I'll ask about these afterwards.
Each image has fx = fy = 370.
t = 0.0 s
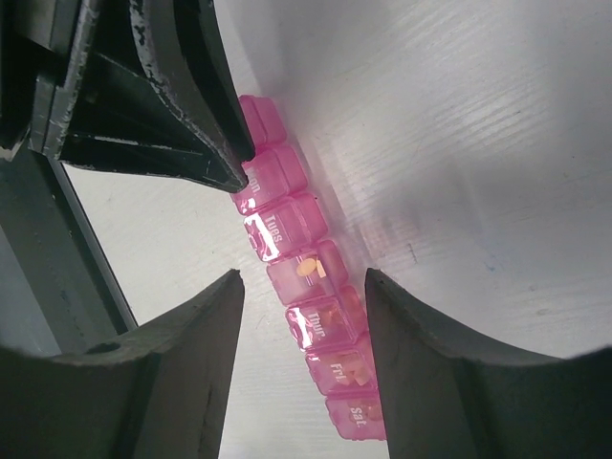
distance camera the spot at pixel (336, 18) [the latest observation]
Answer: That's 17.9 cm.
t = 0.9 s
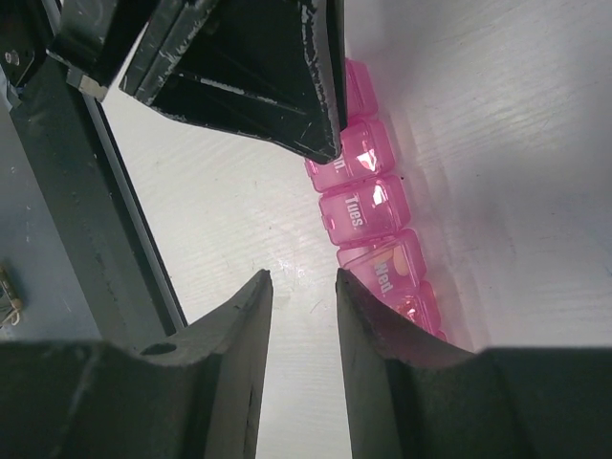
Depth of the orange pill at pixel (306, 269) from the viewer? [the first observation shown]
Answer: The depth is 20.5 cm.
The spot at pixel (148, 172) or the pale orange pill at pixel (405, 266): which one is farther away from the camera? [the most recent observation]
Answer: The spot at pixel (148, 172) lies farther out.
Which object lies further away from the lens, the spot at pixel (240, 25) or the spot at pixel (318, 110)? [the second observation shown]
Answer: The spot at pixel (318, 110) lies farther out.
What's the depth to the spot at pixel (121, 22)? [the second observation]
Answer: About 9.2 cm.
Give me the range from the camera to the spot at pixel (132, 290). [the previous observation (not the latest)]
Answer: Estimated at 33.2 cm.
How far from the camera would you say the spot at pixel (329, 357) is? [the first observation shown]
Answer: Maybe 21.0 cm.
